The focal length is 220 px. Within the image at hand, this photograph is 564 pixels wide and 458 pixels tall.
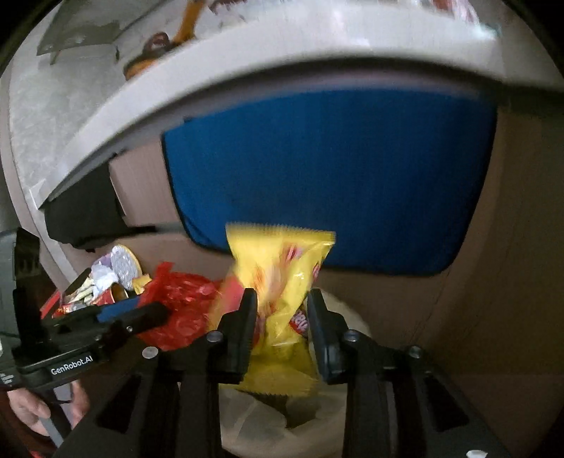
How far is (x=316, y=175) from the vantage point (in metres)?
0.21

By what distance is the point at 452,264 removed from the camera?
8.88 inches

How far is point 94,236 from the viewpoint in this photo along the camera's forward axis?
36.7 cm

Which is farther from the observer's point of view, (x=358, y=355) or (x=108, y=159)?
(x=108, y=159)

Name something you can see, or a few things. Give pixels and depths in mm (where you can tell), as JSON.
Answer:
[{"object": "red bag", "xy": [183, 299], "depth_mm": 167}, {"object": "yellow snack packet", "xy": [282, 282]}]

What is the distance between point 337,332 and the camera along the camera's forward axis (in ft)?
0.28

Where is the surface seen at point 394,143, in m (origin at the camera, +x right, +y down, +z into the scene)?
(0.105, -0.088, 0.167)

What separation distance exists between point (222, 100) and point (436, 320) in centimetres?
45.9

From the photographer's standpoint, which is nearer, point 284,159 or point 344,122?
point 344,122

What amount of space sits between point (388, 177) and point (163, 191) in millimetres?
286

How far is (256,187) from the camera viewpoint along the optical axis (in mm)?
229

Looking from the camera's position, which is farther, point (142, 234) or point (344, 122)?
point (142, 234)

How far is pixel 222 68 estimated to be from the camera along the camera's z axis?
14.6cm

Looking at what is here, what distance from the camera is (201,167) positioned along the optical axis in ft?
0.75

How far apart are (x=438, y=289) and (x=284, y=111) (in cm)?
31.1

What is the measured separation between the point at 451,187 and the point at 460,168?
0.077ft

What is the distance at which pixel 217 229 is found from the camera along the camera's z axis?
27.4 cm

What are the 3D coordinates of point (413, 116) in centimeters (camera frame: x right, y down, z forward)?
(12.1, -11.2, 14.8)
